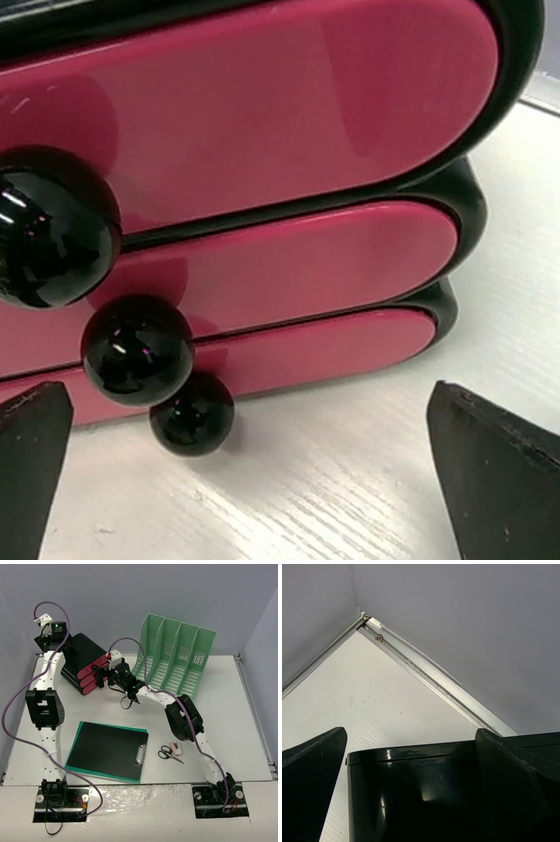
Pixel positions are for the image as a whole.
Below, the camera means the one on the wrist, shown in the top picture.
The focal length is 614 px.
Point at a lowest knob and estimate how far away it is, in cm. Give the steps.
Location: (189, 414)
Endpoints: (165, 446), (227, 391)
Span in pixels = √((227 − 165)² + (446 − 391)²) = 83 px
True span ≈ 2.7 cm
Distance = focal length × true span / span in pixels = 614 × 2.7 / 83 = 20.0 cm
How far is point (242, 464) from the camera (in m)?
0.240
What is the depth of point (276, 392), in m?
0.251
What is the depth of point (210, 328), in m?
0.181
